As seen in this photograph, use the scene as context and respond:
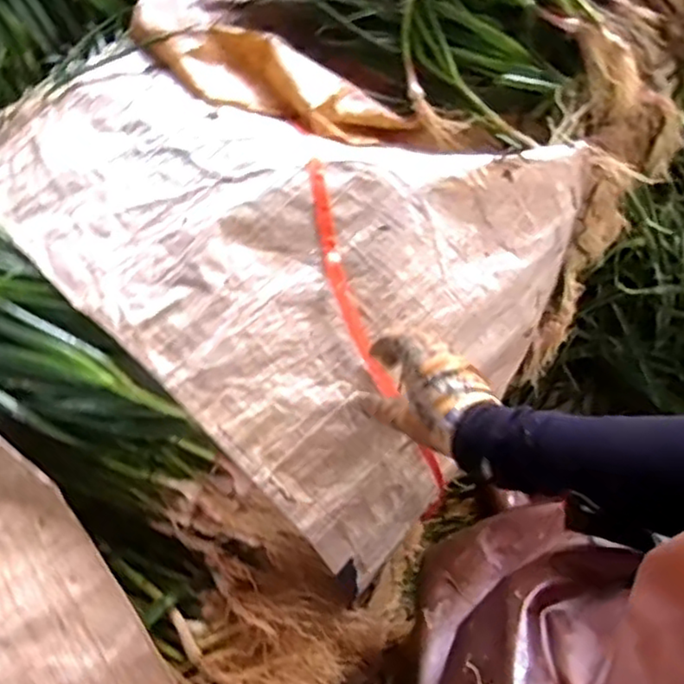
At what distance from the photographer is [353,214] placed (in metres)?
0.677

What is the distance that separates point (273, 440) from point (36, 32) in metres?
0.802

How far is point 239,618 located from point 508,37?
0.745 m

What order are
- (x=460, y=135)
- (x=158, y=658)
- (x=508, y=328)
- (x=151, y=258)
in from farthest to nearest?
(x=460, y=135) → (x=508, y=328) → (x=151, y=258) → (x=158, y=658)

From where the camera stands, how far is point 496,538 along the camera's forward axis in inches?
27.24

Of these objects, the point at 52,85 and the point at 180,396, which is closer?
the point at 180,396

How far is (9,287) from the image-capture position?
0.645 meters

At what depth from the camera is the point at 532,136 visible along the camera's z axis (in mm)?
802

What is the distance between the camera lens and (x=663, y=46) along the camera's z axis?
873mm

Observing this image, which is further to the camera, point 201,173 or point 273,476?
point 201,173

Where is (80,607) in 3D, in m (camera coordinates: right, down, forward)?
(-0.227, 0.230, 0.574)

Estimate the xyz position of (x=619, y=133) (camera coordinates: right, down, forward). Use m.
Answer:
(0.360, -0.271, 0.863)

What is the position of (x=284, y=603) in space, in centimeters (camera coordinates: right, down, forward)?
(-5.2, 23.8, 61.0)

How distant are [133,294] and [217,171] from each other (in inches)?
6.49

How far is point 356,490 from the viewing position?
2.016ft

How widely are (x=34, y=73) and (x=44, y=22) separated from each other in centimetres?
8.8

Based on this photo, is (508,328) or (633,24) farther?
(633,24)

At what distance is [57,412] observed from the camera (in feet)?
2.051

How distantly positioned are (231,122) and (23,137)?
0.277 metres

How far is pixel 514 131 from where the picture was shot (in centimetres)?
80.6

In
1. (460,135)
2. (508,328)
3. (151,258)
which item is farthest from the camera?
(460,135)

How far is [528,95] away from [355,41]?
23.6cm

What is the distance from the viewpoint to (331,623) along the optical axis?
26.15 inches
